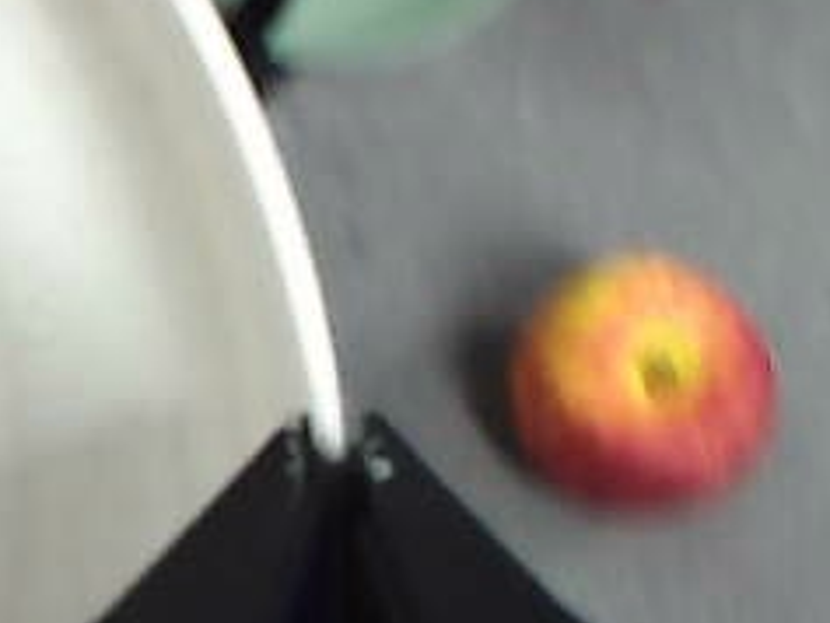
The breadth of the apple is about 2.8 in.
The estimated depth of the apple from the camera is 16.9 in.
